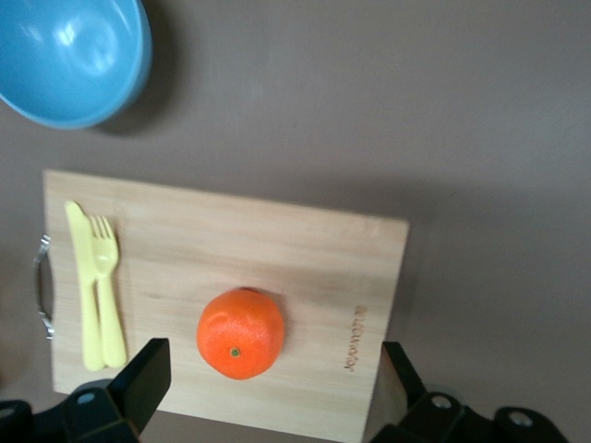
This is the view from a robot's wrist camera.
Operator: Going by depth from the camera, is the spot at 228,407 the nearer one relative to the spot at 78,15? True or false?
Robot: False.
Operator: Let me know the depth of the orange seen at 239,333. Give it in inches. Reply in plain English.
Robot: Roughly 11.3 in from the viewpoint.
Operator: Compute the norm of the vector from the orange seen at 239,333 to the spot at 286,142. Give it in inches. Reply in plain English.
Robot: My estimate is 6.5 in.
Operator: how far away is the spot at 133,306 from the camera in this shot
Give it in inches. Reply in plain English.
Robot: Estimated at 13.7 in.
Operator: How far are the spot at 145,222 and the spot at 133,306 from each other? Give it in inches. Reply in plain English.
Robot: Estimated: 3.4 in.
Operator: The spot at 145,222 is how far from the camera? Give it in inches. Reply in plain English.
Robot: Somewhere near 12.9 in.
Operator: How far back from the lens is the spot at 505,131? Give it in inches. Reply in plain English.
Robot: Roughly 11.8 in from the viewpoint.
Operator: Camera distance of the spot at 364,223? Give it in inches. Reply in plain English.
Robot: Roughly 12.4 in from the viewpoint.
